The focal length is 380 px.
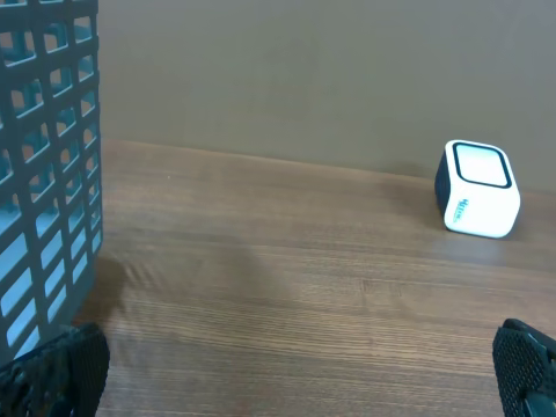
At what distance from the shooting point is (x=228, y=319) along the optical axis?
12.96 inches

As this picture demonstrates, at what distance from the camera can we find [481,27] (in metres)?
0.51

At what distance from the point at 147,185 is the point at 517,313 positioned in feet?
1.52

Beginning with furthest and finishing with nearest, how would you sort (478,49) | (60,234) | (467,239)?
(478,49) > (467,239) > (60,234)

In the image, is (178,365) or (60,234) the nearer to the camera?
(60,234)

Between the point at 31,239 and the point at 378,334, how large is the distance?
26.6cm

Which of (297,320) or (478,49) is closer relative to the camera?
(297,320)

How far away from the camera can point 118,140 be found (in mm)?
638

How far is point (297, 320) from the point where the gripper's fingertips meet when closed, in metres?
0.25

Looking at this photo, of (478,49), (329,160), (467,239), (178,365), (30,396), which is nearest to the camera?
(30,396)

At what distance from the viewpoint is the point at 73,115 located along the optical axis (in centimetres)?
25.1

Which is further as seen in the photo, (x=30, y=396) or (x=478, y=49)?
(x=478, y=49)

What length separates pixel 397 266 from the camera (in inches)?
16.09

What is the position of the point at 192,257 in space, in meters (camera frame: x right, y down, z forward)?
(-0.087, 0.051, 0.395)

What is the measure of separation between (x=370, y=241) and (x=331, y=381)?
20.1cm

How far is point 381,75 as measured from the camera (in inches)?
21.92

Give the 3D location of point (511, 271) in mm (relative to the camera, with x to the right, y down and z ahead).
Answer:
(273, 74, 419)

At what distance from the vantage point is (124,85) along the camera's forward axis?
0.60m

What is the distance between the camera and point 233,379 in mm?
279

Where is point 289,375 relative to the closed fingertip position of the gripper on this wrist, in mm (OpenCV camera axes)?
(3, 93, 189)

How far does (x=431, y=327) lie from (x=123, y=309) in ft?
0.90

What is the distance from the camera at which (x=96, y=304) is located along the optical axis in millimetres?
332

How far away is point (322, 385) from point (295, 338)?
4.7cm

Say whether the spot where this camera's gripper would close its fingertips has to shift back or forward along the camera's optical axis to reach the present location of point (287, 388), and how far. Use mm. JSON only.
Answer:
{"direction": "forward", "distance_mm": 180}

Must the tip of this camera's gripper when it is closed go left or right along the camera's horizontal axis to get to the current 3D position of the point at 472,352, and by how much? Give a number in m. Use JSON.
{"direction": "right", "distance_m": 0.163}

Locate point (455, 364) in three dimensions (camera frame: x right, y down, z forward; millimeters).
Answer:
(148, 130, 302)

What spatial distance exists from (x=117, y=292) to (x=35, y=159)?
0.17 metres
